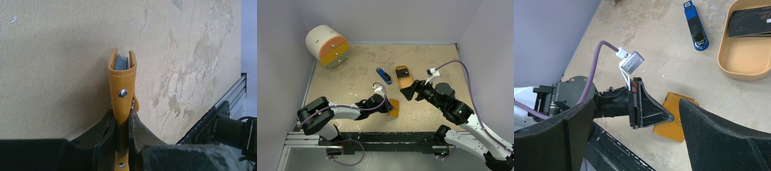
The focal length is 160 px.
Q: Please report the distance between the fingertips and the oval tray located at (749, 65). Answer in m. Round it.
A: 0.32m
